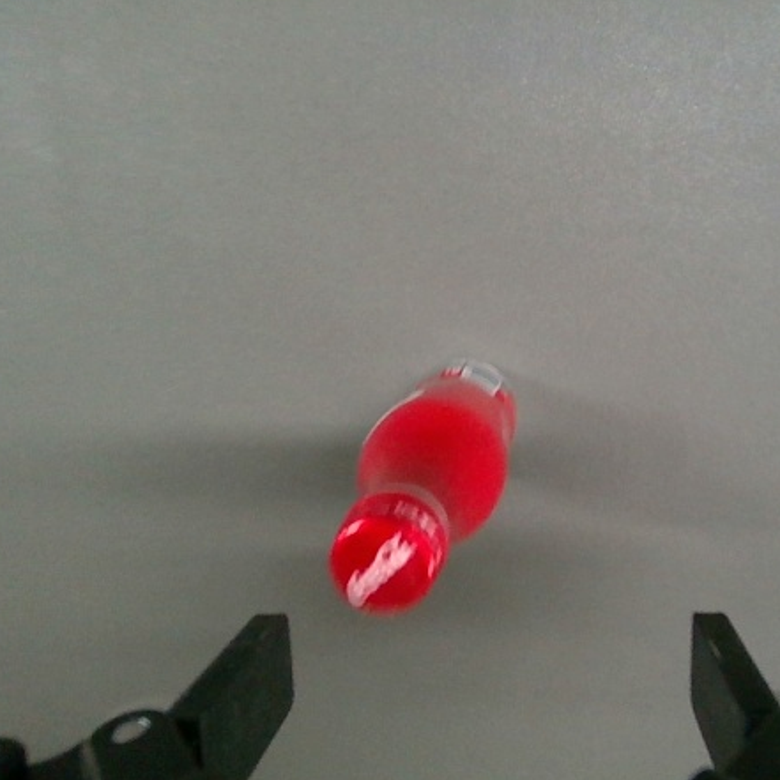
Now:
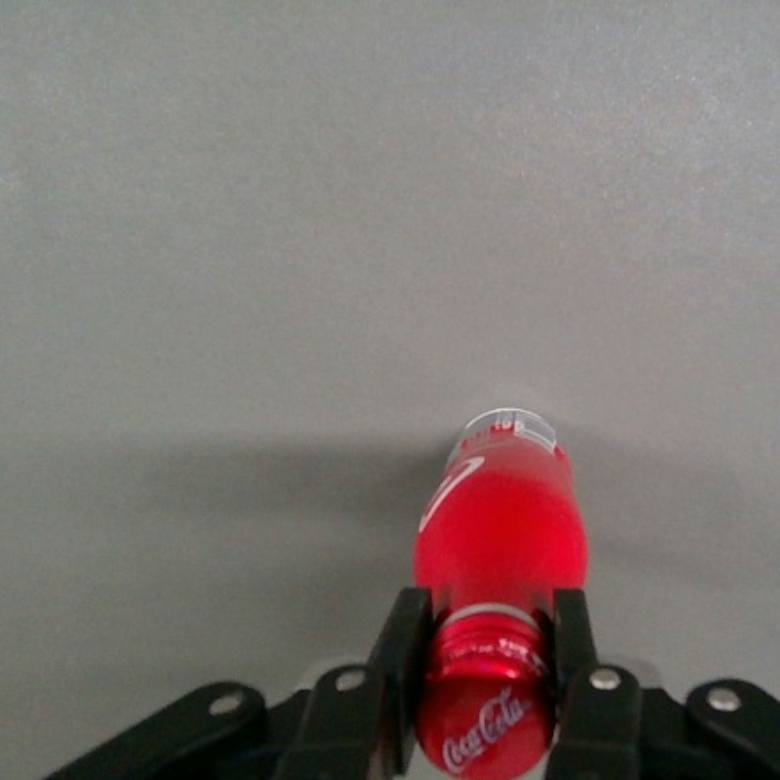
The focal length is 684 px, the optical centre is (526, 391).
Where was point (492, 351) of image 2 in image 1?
[465, 308]
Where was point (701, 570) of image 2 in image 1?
[649, 507]
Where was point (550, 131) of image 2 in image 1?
[518, 113]
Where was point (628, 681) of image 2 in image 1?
on the gripper
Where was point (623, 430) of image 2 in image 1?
[581, 380]
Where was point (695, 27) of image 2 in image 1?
[647, 21]
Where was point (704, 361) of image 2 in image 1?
[653, 320]
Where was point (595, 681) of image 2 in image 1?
on the gripper
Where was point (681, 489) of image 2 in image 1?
[632, 434]
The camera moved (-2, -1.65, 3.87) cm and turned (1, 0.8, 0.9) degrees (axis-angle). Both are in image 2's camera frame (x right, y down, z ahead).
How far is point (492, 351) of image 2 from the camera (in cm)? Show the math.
Match in image 1: (465, 308)
Lens distortion: small
With the camera's turn undone = (465, 308) rotated by (-1, -0.8, -0.9) degrees = (454, 321)
Shift in x = 454 - 492 = -38 px
Pixels from centre = 454 - 526 = -72 px
Depth = (focal length × move right - pixels from centre × move ahead) / shift = (684 × (-2) - (-72) × 3.87) / (-38) = (-1368 - (-278.64)) / (-38) = -1089.36 / (-38) = 28.7 cm
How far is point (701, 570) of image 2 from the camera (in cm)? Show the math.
Match in image 1: (649, 507)
Lens distortion: small
With the camera's turn undone = (649, 507) rotated by (-1, -0.8, -0.9) degrees = (641, 517)
Shift in x = 641 - 701 = -60 px
Pixels from centre = 641 - 526 = 115 px
Depth = (focal length × move right - pixels from centre × move ahead) / shift = (684 × (-2) - 115 × 3.87) / (-60) = (-1368 - 445.05) / (-60) = -1813.05 / (-60) = 30.2 cm
